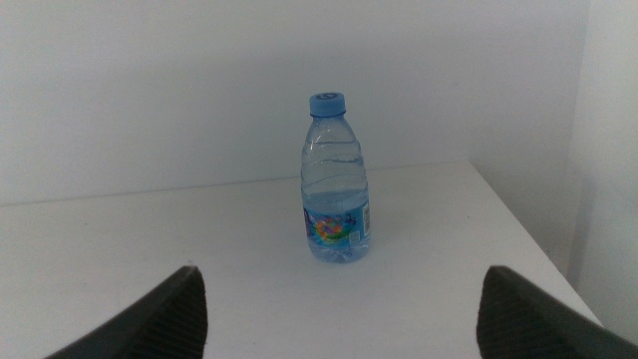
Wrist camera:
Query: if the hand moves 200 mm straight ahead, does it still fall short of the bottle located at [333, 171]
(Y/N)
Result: Y.
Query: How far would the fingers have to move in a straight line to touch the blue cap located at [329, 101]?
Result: 293 mm.
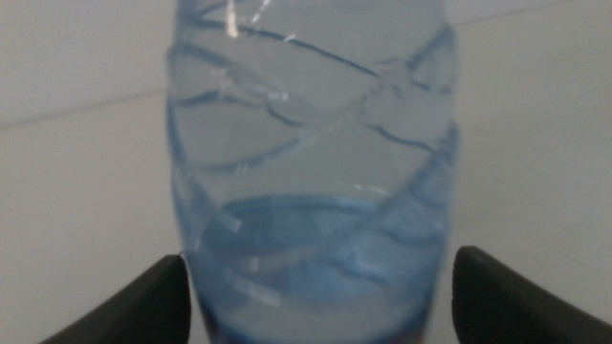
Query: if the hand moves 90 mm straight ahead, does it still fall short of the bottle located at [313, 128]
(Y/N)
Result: Y.
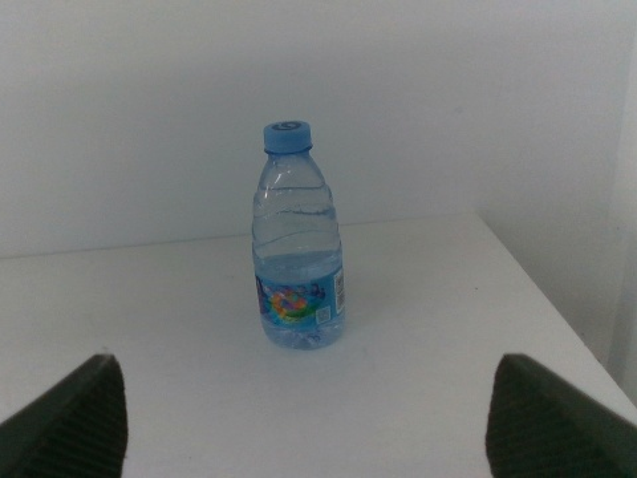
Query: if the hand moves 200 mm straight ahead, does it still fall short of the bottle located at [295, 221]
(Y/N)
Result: Y.
